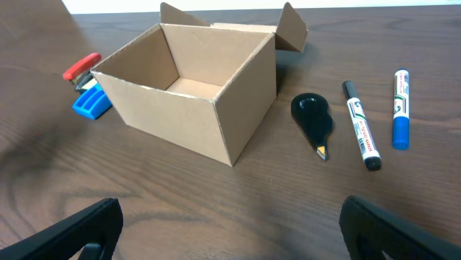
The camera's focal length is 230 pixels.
Which direction, up or down in its own view, must the hand go to point right at the lid at x=290, y=29? Reply in plain English.
Move up in the image.
Suppose you drive the end effector forward by 40 centimeters. Would you still come up short of the lid at x=290, y=29?
no
The blue marker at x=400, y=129 within 14 centimeters of the fingers' ends?
no
